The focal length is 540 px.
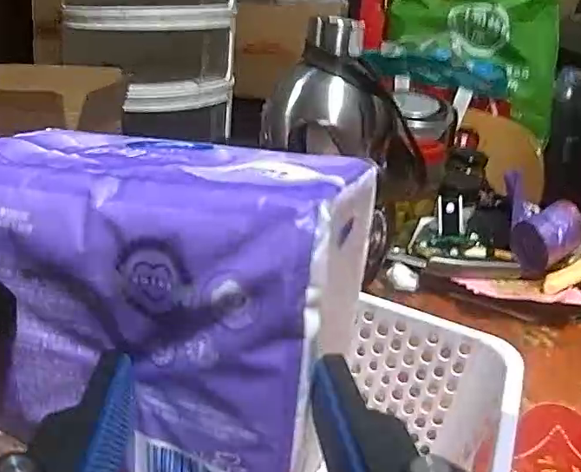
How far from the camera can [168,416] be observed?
4.61 inches

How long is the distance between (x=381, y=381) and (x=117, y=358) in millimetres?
286

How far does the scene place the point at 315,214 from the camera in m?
0.103

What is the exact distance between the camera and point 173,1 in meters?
0.582

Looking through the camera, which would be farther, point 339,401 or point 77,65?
point 77,65

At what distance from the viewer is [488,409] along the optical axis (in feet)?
0.977

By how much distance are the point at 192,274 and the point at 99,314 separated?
0.027 m

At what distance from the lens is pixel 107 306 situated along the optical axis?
115 millimetres

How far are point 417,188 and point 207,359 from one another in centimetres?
38.2

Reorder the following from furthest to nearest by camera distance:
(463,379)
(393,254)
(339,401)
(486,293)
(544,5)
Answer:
(544,5), (393,254), (486,293), (463,379), (339,401)

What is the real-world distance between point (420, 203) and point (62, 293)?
0.546 m

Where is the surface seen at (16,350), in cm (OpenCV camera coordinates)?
(-7.3, 3.2, 12.8)

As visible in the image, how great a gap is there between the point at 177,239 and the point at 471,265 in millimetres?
527

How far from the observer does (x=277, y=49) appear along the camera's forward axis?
3.289 feet

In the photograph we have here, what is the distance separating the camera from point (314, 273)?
105 mm

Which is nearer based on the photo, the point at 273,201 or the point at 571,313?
the point at 273,201

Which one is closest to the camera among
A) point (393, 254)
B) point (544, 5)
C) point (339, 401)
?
point (339, 401)

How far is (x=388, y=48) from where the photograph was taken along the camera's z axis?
104.7 centimetres

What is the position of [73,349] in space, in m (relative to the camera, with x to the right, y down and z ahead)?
(-0.053, 0.028, 0.121)

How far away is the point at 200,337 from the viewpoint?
0.111m

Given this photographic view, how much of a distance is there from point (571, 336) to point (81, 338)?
1.877ft

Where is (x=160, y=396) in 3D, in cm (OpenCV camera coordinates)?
(-2.9, 3.7, 11.6)

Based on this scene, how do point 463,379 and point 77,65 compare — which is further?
point 77,65
